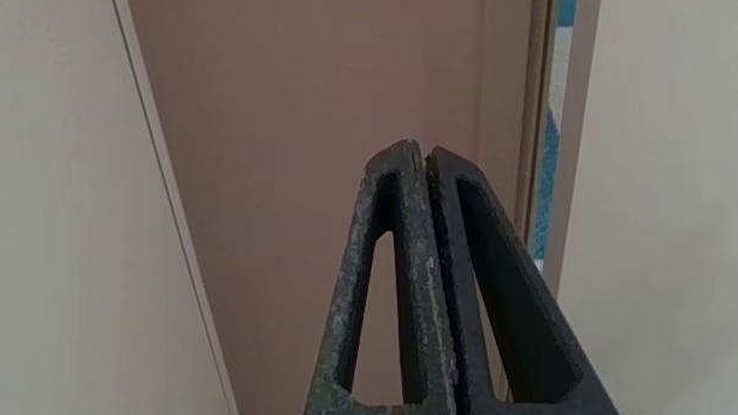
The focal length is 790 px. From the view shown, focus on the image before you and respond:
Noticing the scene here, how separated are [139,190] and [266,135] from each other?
8.05 inches

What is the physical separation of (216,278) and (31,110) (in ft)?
1.576

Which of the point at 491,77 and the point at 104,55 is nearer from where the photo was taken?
the point at 104,55

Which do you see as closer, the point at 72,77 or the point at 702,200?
the point at 72,77

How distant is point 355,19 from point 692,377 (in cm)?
46.4

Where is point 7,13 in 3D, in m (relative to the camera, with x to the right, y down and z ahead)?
(-0.162, -0.087, 0.344)

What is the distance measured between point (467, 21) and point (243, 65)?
7.58 inches

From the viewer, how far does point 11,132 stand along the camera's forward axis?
34.2cm

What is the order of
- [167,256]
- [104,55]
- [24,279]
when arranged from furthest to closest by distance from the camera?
[167,256] > [104,55] > [24,279]

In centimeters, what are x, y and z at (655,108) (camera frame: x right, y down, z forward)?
(20.0, -6.9, 55.0)

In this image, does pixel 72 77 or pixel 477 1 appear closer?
pixel 72 77

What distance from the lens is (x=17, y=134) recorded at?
0.348 m

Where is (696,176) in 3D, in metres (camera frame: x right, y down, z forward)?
(0.246, -0.024, 0.592)

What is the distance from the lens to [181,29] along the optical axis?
64.1cm

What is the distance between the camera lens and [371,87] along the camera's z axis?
0.687m

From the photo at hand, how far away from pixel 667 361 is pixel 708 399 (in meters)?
0.087

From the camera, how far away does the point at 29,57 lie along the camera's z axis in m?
0.364

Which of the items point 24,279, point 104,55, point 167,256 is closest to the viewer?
point 24,279

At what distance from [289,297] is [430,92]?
0.293 m

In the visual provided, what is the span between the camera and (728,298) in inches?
26.85

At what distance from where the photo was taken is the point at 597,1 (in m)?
0.502

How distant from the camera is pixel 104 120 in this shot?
463mm

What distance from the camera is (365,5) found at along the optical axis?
0.636 meters
